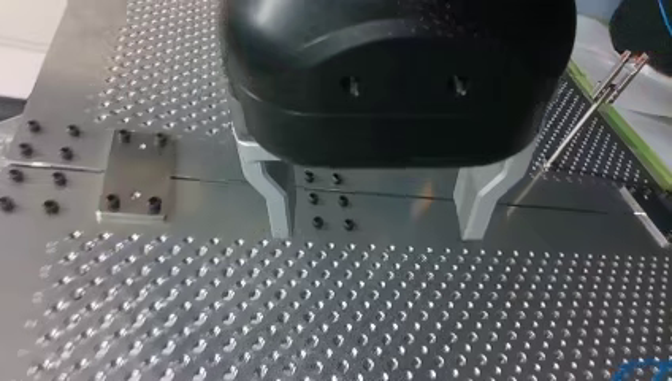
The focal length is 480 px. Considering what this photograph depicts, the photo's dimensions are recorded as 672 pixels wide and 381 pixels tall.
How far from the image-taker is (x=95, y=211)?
0.378 meters

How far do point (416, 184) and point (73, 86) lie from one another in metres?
0.356

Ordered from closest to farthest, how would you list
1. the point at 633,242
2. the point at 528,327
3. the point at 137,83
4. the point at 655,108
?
the point at 528,327
the point at 137,83
the point at 633,242
the point at 655,108

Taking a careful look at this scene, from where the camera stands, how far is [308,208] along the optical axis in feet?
1.475

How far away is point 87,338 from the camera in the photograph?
0.311 m

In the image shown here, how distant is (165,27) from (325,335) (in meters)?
0.432

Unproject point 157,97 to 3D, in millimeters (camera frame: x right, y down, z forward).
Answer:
(-188, -110, 493)

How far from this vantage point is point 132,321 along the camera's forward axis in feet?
1.075

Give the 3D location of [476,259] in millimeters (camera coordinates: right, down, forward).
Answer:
(133, 53, 475)

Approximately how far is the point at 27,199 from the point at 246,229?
165 millimetres

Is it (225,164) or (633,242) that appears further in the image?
(633,242)

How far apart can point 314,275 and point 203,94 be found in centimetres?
24.9

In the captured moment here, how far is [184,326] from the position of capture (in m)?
0.336

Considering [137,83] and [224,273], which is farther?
[137,83]

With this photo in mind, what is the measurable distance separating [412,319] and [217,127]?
26.9cm

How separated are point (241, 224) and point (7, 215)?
0.170 metres

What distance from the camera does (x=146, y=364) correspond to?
1.020ft

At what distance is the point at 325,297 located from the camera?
391 millimetres

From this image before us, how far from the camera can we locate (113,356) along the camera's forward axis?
308mm

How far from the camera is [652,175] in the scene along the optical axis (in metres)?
0.704

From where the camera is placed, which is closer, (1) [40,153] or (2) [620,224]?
(1) [40,153]

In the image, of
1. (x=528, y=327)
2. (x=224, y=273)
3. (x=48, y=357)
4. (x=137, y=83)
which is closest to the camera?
(x=48, y=357)

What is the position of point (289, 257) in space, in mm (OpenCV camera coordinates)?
(-44, 44, 403)
